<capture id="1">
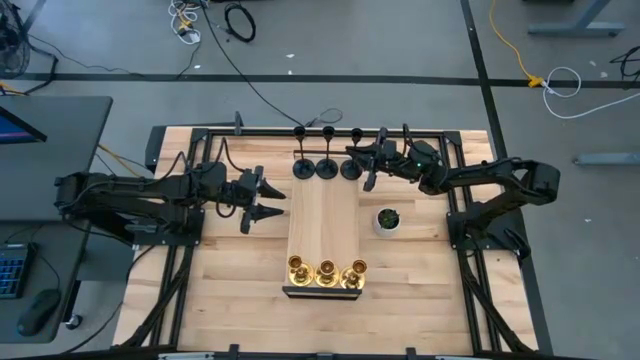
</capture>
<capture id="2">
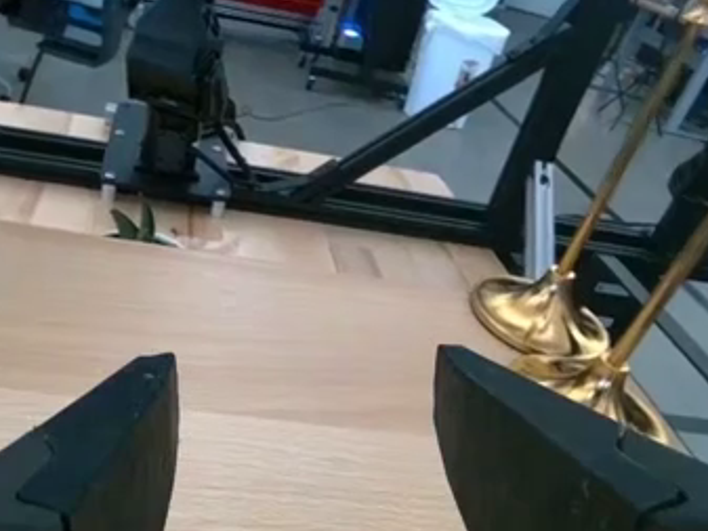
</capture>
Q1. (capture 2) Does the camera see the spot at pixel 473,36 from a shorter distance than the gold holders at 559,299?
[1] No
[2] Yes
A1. [1] No

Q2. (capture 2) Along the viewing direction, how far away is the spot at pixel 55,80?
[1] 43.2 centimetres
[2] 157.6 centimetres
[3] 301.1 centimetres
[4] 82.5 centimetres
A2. [3] 301.1 centimetres

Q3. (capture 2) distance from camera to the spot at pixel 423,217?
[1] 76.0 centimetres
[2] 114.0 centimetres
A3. [1] 76.0 centimetres

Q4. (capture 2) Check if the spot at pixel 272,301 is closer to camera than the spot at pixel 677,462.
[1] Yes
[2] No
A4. [2] No

